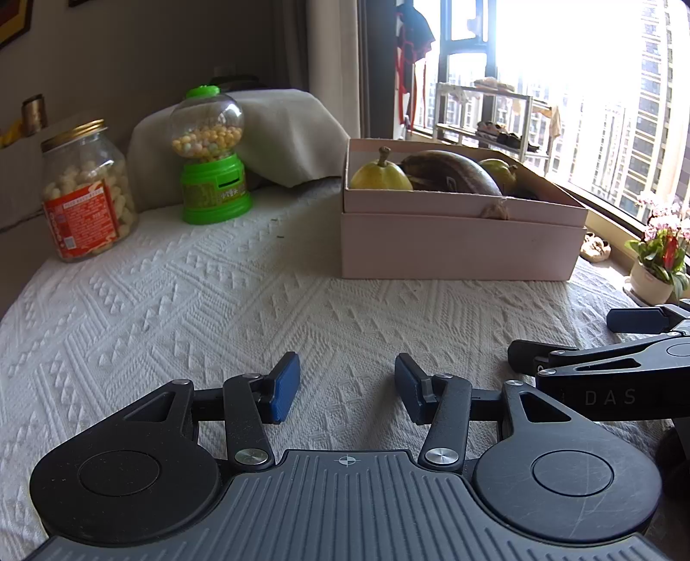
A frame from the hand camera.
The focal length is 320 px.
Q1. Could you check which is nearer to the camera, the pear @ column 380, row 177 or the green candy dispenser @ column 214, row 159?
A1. pear

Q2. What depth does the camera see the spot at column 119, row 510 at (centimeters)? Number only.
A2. 3.7

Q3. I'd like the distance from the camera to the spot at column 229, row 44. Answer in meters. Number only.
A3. 0.874

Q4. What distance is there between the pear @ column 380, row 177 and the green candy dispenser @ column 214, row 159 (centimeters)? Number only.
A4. 17.8

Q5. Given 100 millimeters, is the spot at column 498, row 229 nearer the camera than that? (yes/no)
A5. No

